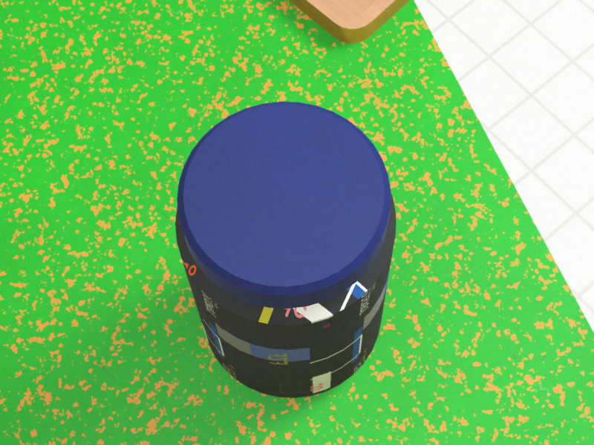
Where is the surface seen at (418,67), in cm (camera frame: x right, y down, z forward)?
(5.1, -6.5, 46.2)

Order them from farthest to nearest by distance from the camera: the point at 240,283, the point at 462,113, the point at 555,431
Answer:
the point at 462,113
the point at 555,431
the point at 240,283

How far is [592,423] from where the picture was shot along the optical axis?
0.402m

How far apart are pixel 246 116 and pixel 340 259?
0.053 meters

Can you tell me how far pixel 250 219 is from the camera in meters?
0.314

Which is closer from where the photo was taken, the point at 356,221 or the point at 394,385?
the point at 356,221

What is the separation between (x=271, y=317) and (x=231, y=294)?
0.045ft

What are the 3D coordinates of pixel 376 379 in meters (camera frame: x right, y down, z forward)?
(0.030, 0.058, 0.410)

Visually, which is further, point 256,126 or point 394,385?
point 394,385

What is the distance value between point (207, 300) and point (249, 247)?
0.100ft

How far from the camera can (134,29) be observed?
1.549ft

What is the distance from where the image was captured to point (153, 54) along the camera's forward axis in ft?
1.532

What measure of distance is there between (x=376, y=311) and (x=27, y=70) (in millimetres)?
197

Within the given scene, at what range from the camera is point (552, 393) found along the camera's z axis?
1.333 feet

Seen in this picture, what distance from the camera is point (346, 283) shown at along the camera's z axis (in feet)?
1.032

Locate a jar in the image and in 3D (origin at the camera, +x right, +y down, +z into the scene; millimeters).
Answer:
(287, 245), at (-3, 7, 311)

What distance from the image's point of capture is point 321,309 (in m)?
0.322

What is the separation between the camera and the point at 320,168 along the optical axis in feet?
1.050
